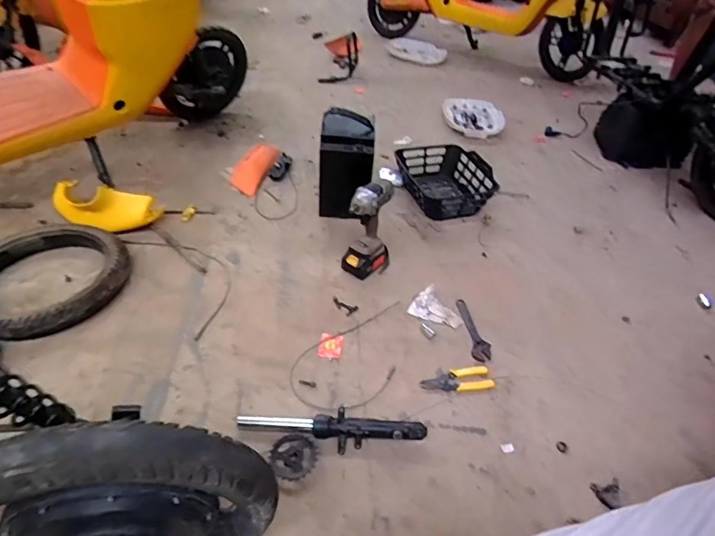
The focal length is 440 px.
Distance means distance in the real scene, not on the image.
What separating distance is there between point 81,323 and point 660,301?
59.74 inches

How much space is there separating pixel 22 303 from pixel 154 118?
0.895 meters

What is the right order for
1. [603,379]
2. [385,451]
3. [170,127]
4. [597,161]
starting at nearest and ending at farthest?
1. [385,451]
2. [603,379]
3. [170,127]
4. [597,161]

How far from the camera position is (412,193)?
1.506m

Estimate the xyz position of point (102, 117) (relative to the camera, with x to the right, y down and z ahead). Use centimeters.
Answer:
(-79.4, -46.9, 140.2)

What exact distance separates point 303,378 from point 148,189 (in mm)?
885

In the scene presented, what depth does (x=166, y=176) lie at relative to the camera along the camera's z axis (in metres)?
1.507

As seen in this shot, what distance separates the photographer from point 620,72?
7.057 feet

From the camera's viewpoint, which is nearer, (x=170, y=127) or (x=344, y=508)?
(x=344, y=508)

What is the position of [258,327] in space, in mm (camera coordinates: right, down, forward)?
(-235, 142, 1062)

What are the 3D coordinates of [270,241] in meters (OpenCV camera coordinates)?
(-0.260, -0.080, 1.324)

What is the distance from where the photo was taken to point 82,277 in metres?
1.150

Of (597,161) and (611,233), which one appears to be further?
(597,161)

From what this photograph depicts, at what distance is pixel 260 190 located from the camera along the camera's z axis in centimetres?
150.6

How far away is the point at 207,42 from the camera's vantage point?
1.682 m

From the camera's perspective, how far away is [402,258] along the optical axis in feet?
4.208

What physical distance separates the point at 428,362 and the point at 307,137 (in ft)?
3.926

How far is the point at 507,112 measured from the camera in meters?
2.460

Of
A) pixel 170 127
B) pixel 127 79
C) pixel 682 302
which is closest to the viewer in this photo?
pixel 682 302

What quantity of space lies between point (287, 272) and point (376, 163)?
768 millimetres

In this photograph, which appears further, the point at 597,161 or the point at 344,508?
the point at 597,161

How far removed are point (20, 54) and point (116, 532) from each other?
214.1 centimetres

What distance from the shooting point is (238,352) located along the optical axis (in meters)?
0.997
